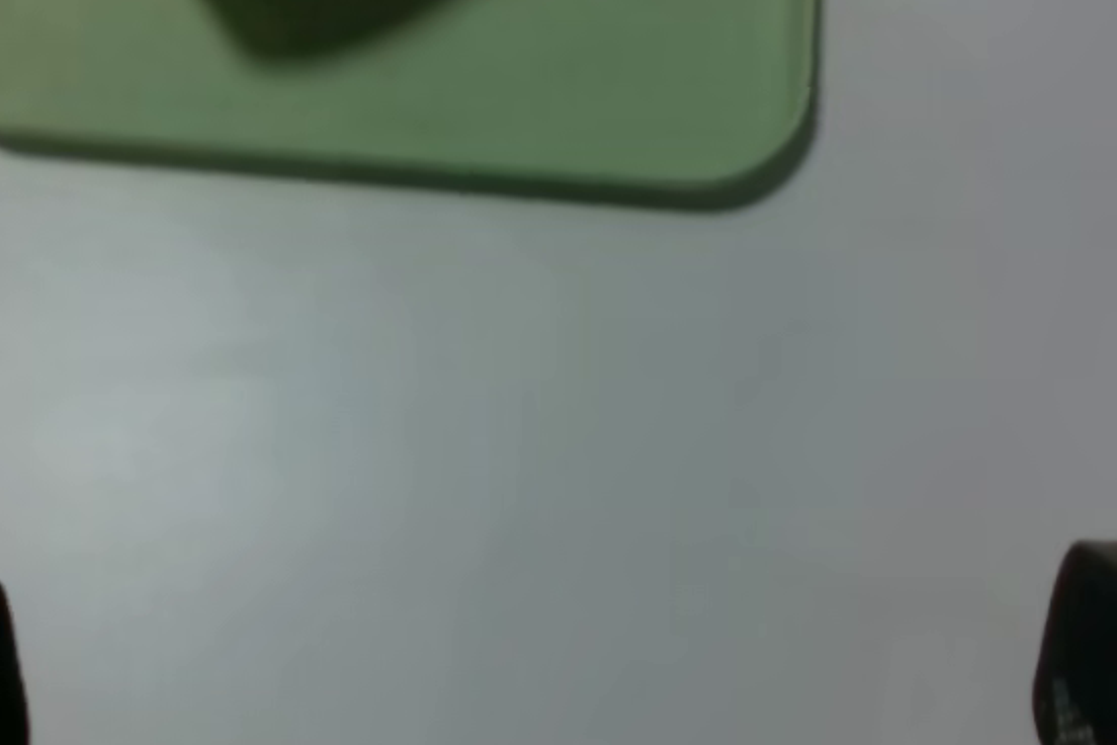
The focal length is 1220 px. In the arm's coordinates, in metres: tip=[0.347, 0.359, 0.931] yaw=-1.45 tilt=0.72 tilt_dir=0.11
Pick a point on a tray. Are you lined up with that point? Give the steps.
Tray: pixel (602, 37)
Where the gripper would land if it went straight down: (484, 718)
Error right in the image ≈ 0.035 m
Error up in the image ≈ 0.190 m
Image right, in the arm's axes = (cos(yaw), sin(yaw)) = (cos(-1.45), sin(-1.45)) = (0.121, -0.993)
Image up, in the arm's axes = (-sin(yaw), cos(yaw)) = (0.993, 0.121)
Move = error right × image right + error up × image up = 0.035 × (0.121, -0.993) + 0.190 × (0.993, 0.121) = (0.193, -0.012) m
Goal = tip + move = (0.347, 0.359) + (0.193, -0.012) = (0.540, 0.347) m
Distance to move = √(0.193² + (-0.012)²) = 0.193 m
Lined up (within 0.02 m)? 0.193 ≥ 0.02, so no
